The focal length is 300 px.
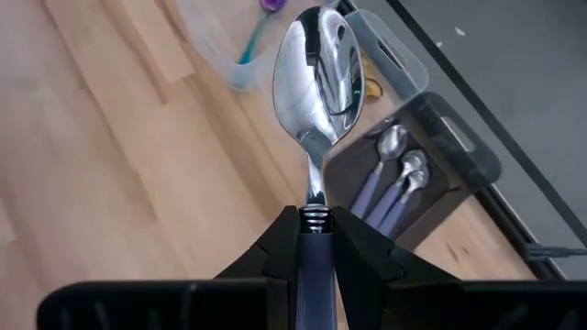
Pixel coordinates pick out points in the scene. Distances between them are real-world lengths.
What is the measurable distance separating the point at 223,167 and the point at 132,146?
11.9 cm

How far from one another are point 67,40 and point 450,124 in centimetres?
53.2

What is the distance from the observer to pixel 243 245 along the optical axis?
0.365 m

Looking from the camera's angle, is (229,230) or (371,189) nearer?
(229,230)

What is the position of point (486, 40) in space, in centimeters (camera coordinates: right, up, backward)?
(98.0, 63.6, -148.2)

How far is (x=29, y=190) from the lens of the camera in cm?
34.8

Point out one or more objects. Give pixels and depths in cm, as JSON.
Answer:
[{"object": "silver spoon", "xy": [321, 64], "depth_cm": 9.8}]

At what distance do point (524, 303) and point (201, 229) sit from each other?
36.1cm

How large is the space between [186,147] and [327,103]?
12.88 inches

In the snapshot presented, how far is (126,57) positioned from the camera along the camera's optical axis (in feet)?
1.366

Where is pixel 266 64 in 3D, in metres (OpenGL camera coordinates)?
(-0.037, 0.154, -0.445)

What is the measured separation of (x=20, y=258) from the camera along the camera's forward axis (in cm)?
32.6

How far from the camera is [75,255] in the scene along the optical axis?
0.335m

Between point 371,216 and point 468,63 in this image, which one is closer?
point 371,216

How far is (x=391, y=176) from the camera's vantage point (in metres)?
0.414

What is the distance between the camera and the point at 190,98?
0.413m

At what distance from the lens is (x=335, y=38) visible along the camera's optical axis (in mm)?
98

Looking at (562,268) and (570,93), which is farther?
(570,93)
